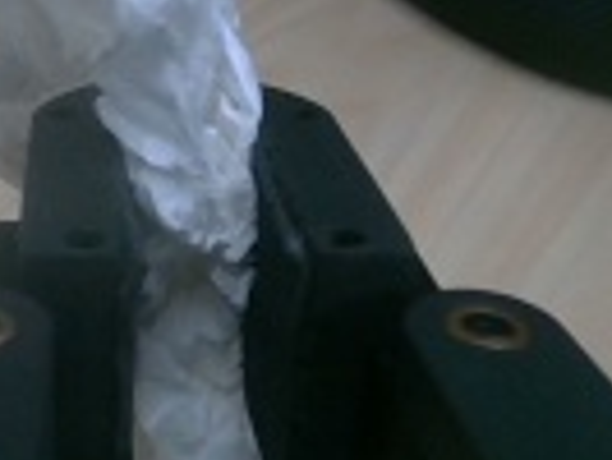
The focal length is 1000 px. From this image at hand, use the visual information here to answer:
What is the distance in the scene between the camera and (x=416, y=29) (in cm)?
25.7

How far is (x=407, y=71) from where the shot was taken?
0.246m

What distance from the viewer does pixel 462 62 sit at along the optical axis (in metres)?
0.255

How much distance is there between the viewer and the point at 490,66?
258 mm

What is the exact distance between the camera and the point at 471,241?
22.1 centimetres

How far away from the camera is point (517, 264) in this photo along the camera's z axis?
0.728ft

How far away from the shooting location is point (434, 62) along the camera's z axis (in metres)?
0.251
